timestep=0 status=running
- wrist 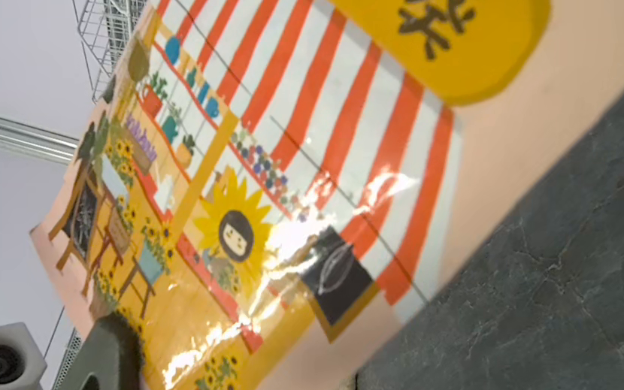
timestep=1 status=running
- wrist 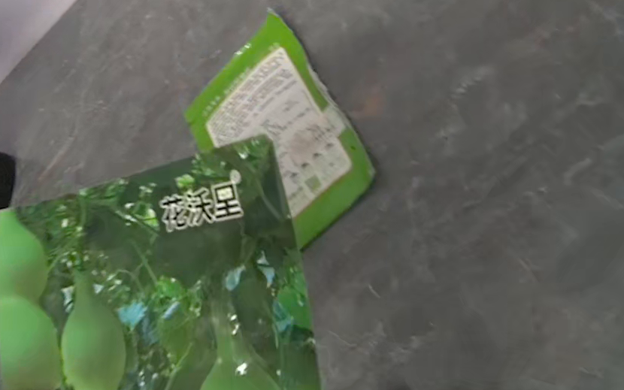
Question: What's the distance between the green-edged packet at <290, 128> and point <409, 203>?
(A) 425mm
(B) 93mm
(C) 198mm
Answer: (B)

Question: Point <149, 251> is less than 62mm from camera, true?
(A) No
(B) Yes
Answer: (A)

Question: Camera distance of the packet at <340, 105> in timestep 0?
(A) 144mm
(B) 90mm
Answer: (B)

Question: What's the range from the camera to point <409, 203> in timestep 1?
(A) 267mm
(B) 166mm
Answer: (A)

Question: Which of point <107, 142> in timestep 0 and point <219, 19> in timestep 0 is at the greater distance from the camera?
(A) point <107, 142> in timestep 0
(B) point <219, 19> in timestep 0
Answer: (A)

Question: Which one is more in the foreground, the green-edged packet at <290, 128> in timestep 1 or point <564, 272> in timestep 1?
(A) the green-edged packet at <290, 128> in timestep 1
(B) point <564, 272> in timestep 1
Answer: (B)

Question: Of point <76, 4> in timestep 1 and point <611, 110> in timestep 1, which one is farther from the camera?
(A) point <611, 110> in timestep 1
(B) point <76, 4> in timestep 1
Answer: (B)

